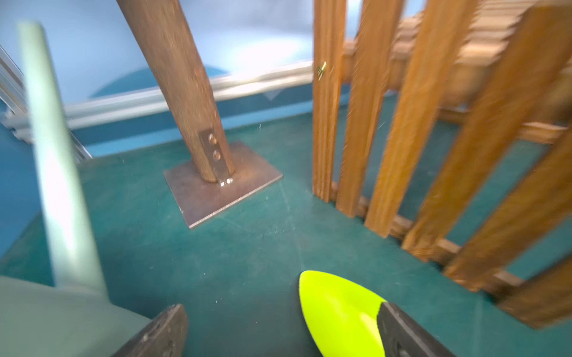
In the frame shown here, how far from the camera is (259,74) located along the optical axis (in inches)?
13.90

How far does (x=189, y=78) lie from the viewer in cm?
19.7

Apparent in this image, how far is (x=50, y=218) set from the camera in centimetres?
13.5

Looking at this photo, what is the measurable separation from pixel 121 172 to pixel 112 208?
8.5 cm

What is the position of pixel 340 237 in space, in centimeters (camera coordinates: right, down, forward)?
(5.9, 4.7, 20.6)

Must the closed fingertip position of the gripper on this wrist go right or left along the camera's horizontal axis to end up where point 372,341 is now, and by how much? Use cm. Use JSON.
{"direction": "right", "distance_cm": 5.6}

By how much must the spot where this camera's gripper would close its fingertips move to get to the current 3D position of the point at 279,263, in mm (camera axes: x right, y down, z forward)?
(-4, 17, 97)

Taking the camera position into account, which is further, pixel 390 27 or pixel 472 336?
pixel 472 336

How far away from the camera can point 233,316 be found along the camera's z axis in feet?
0.54

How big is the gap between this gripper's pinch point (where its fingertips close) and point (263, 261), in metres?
0.10

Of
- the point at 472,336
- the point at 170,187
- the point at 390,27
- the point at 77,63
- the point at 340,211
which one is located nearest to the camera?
the point at 390,27

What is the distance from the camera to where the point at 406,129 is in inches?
5.23

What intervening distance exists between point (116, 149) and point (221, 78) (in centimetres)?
25.5

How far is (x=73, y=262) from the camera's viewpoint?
13.6cm

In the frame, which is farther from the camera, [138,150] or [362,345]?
[138,150]

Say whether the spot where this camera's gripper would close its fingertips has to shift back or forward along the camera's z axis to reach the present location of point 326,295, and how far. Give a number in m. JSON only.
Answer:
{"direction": "forward", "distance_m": 0.059}

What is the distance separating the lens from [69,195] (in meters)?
0.14

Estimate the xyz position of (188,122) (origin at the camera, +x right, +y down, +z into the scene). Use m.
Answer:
(-0.104, -0.069, 0.220)

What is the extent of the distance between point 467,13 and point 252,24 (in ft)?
1.12

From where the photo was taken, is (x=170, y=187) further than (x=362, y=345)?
Yes

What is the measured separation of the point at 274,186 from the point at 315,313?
153 mm

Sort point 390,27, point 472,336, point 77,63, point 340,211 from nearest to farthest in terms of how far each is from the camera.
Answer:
point 390,27 → point 472,336 → point 340,211 → point 77,63

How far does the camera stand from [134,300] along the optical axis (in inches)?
7.12

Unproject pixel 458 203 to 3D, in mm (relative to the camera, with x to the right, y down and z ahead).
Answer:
(118, 9, 135)

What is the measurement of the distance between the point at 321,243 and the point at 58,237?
0.668 ft

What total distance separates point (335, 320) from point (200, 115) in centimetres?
22.0

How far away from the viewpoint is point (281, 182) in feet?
0.89
